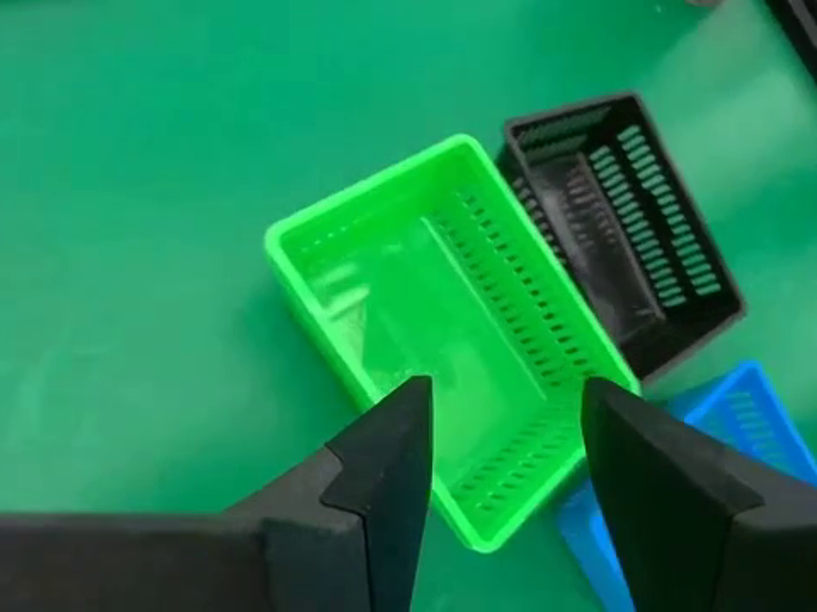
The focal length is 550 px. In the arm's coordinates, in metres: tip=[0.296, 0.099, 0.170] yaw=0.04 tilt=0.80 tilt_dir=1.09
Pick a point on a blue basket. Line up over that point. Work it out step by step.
Blue basket: at (731, 408)
Going straight down, the gripper lands at: (308, 457)
Error right in the picture ≈ 0.245 m
Error up in the picture ≈ 0.033 m
Picture right, in the arm's axes = (cos(yaw), sin(yaw)) = (cos(0.04), sin(0.04)) = (0.999, 0.040)
Picture up, in the arm's axes = (-sin(yaw), cos(yaw)) = (-0.040, 0.999)
Move = error right × picture right + error up × picture up = 0.245 × (0.999, 0.040) + 0.033 × (-0.040, 0.999) = (0.243, 0.043) m
Target = tip + move = (0.296, 0.099) + (0.243, 0.043) = (0.539, 0.142) m
Distance to move = √(0.243² + 0.043²) = 0.247 m
Already lined up (within 0.02 m)? 0.247 ≥ 0.02, so no
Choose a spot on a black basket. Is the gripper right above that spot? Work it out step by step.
Black basket: at (586, 169)
Going straight down, the gripper lands at: (308, 457)
Error right in the picture ≈ 0.164 m
Error up in the picture ≈ 0.191 m
Picture right, in the arm's axes = (cos(yaw), sin(yaw)) = (cos(0.04), sin(0.04)) = (0.999, 0.040)
Picture up, in the arm's axes = (-sin(yaw), cos(yaw)) = (-0.040, 0.999)
Move = error right × picture right + error up × picture up = 0.164 × (0.999, 0.040) + 0.191 × (-0.040, 0.999) = (0.156, 0.197) m
Target = tip + move = (0.296, 0.099) + (0.156, 0.197) = (0.452, 0.296) m
Distance to move = √(0.156² + 0.197²) = 0.251 m
Lined up (within 0.02 m)? 0.251 ≥ 0.02, so no
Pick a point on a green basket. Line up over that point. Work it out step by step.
Green basket: at (431, 291)
Going straight down, the gripper lands at: (308, 457)
Error right in the picture ≈ 0.056 m
Error up in the picture ≈ 0.087 m
Picture right, in the arm's axes = (cos(yaw), sin(yaw)) = (cos(0.04), sin(0.04)) = (0.999, 0.040)
Picture up, in the arm's axes = (-sin(yaw), cos(yaw)) = (-0.040, 0.999)
Move = error right × picture right + error up × picture up = 0.056 × (0.999, 0.040) + 0.087 × (-0.040, 0.999) = (0.052, 0.089) m
Target = tip + move = (0.296, 0.099) + (0.052, 0.089) = (0.348, 0.188) m
Distance to move = √(0.052² + 0.089²) = 0.103 m
Already lined up (within 0.02 m)? 0.103 ≥ 0.02, so no
